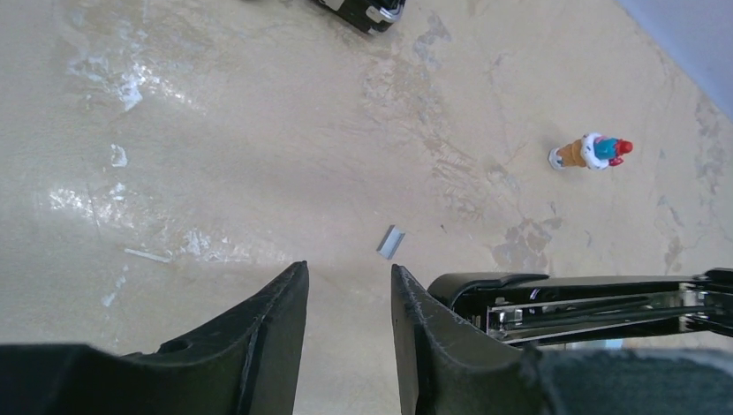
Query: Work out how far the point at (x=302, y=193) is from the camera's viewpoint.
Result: around 29 centimeters
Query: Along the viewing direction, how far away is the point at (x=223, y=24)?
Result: around 28 centimeters
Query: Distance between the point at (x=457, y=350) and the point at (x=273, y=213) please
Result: around 23 centimeters
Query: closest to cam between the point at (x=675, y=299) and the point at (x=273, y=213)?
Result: the point at (x=675, y=299)
